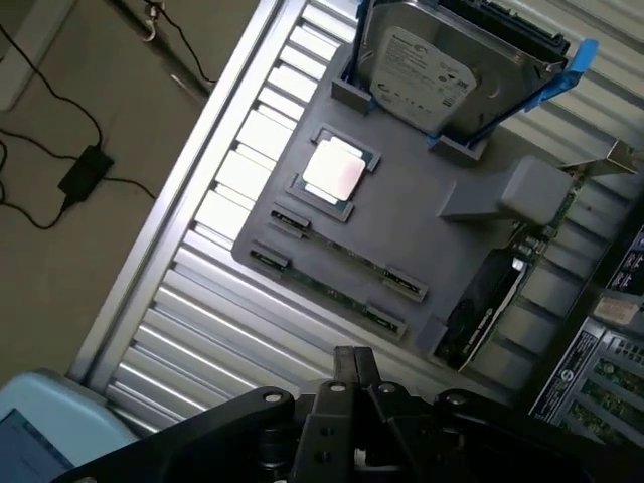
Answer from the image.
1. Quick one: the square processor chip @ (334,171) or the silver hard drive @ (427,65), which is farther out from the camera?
square processor chip
